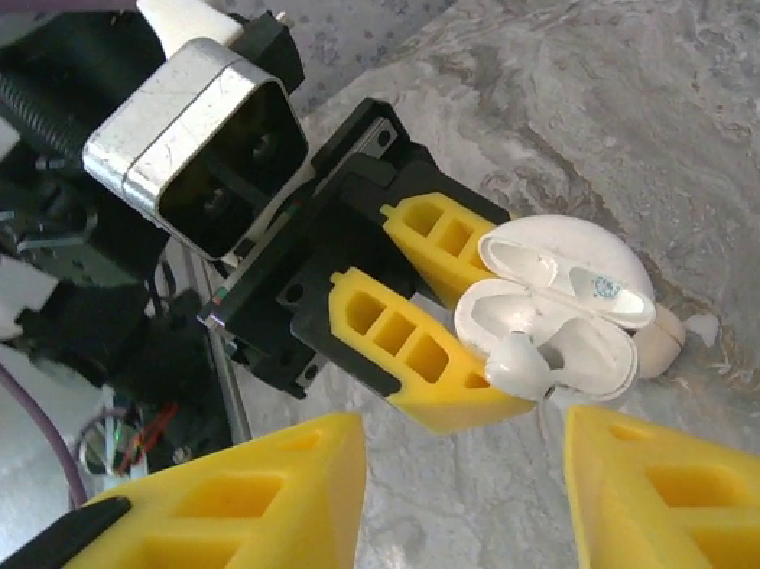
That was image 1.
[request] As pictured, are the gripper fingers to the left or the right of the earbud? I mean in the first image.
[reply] left
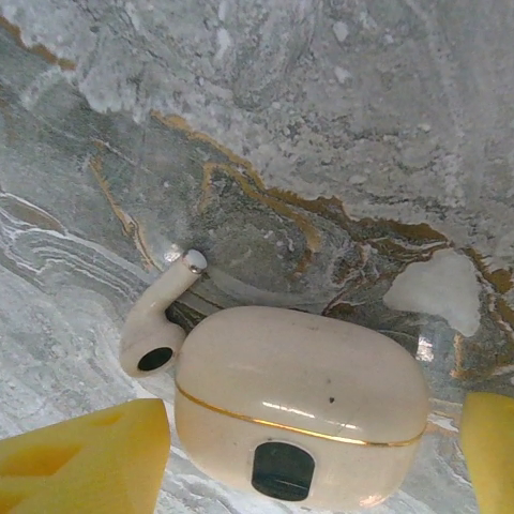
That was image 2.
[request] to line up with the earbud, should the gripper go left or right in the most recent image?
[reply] left
